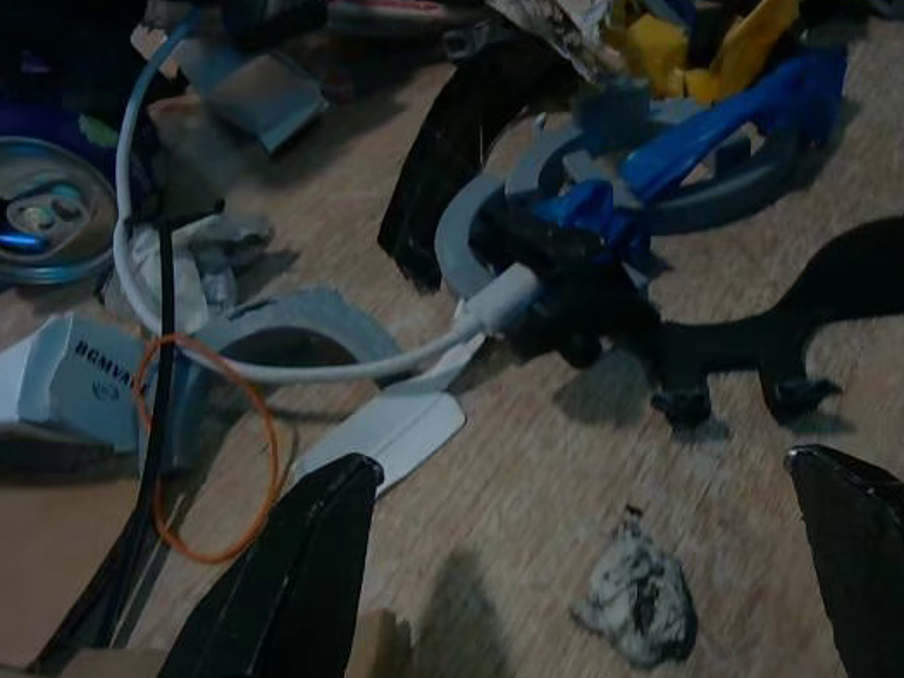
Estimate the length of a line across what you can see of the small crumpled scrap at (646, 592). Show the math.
True size ≈ 2.0 cm
Endpoints: (594, 565), (695, 617)
Apparent size = √((695 - 594)² + (617 - 565)²) = 114 px
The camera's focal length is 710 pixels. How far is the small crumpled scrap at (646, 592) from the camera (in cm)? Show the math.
Depth = focal length × true size / apparent size = 710 × 2.0 / 114 = 12.5 cm
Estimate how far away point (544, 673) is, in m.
0.122
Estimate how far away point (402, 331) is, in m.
0.190
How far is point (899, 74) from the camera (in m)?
0.216
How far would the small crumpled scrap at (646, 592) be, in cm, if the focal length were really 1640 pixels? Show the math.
Depth = focal length × true size / apparent size = 1640 × 2.0 / 114 = 28.8 cm
